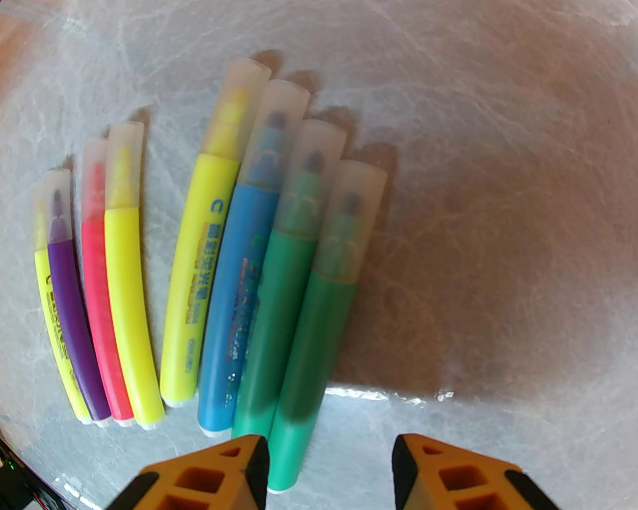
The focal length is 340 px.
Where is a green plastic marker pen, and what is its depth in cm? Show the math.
Position in the image: (357, 190)
Edges: (298, 322), (342, 333)
Apparent span = √((342 − 298)² + (333 − 322)²) = 45 px
Physical span ≈ 1.4 cm
Depth = focal length × physical span ÷ apparent span = 340 × 1.4 ÷ 45 = 10.6 cm
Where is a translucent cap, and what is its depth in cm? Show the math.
Position in the image: (317, 147)
Edges: (286, 172), (330, 185)
Apparent span = √((330 − 286)² + (185 − 172)²) = 46 px
Physical span ≈ 1.5 cm
Depth = focal length × physical span ÷ apparent span = 340 × 1.5 ÷ 46 = 11.1 cm
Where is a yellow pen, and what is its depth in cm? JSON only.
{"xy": [246, 78], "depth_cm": 10.2}
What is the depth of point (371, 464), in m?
0.123
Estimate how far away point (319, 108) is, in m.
0.103
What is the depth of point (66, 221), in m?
0.124
